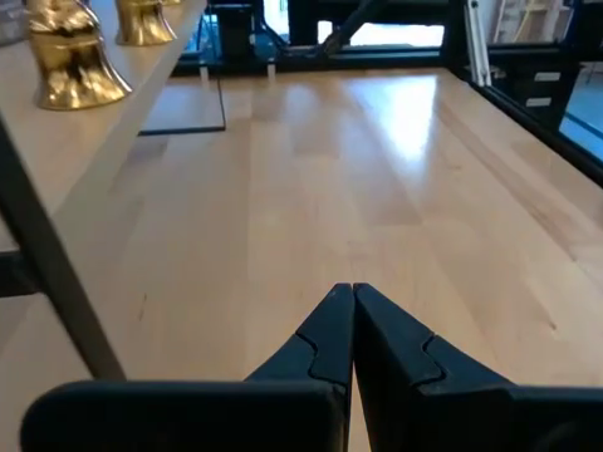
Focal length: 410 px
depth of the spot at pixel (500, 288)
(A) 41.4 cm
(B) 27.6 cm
B

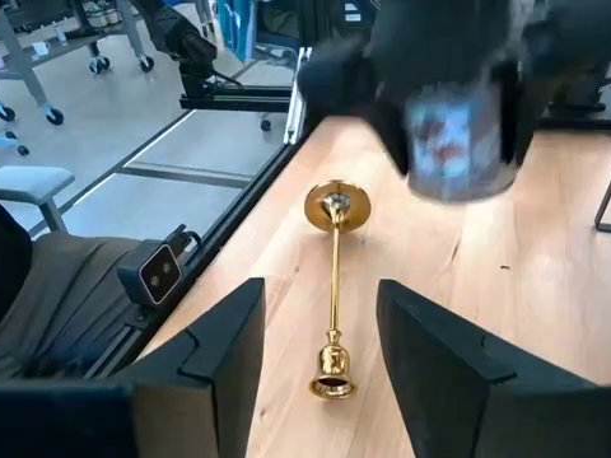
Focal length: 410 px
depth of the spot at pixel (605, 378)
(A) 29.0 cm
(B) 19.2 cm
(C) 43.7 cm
A

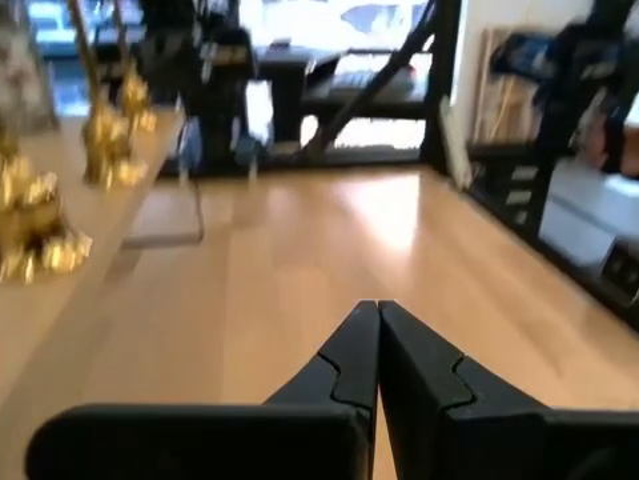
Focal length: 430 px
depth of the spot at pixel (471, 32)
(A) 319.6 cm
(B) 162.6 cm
A

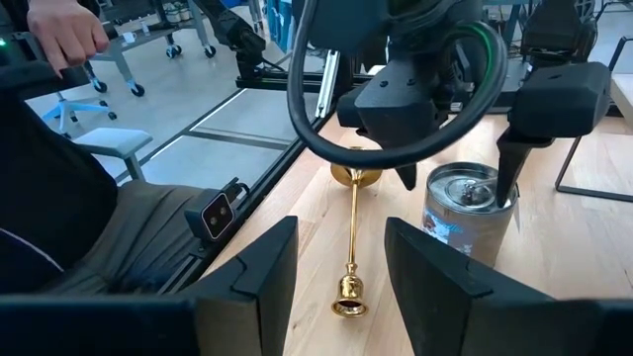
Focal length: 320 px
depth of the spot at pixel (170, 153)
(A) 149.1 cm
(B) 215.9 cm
B

